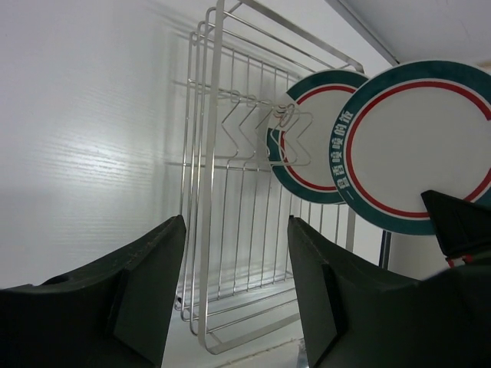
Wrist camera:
**Euclidean distance, fingertips → the plate at (411,133)?**
About 29.0 cm.

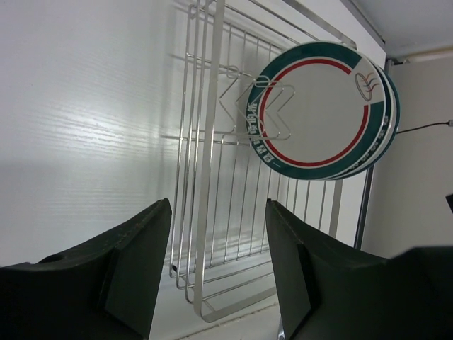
**Euclidean distance, fingertips → the plate at (310,134)?**
About 30.0 cm.

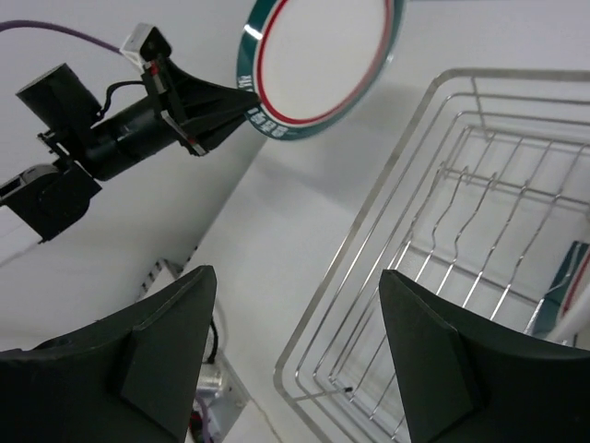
**Euclidean distance, fingertips → the plate at (312,55)?**
About 28.4 cm.

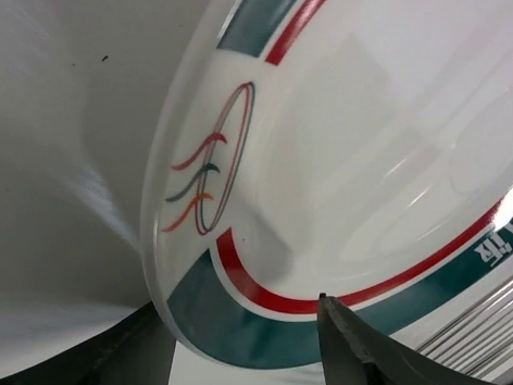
**Euclidean distance, fingertips → the plate at (364,146)?**
About 6.5 cm.

